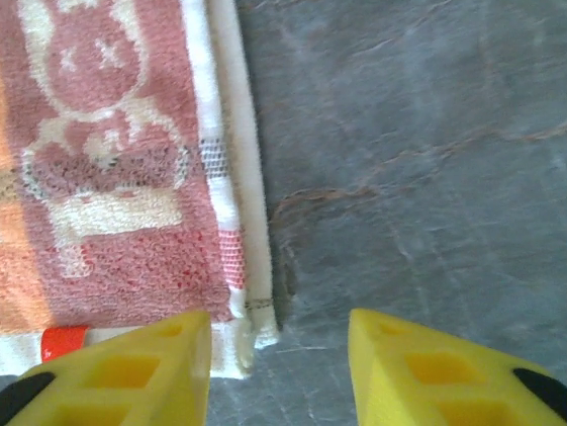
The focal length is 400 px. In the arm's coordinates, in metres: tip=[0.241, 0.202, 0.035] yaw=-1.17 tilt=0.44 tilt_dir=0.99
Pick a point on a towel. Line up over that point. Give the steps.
Towel: at (83, 143)
Spot straight below the gripper: (299, 295)
Error right in the picture ≈ -0.063 m
Error up in the picture ≈ 0.044 m
Picture right, in the arm's axes = (cos(yaw), sin(yaw)) = (cos(-1.17), sin(-1.17)) = (0.390, -0.921)
Picture up, in the arm's axes = (-sin(yaw), cos(yaw)) = (0.921, 0.390)
Move = error right · picture right + error up · picture up = -0.063 · (0.390, -0.921) + 0.044 · (0.921, 0.390) = (0.016, 0.075) m
New position = tip + move = (0.241, 0.202) + (0.016, 0.075) = (0.257, 0.277) m
Distance to move = √(0.016² + 0.075²) = 0.077 m
Lined up before moving (within 0.02 m)? 0.077 ≥ 0.02, so no
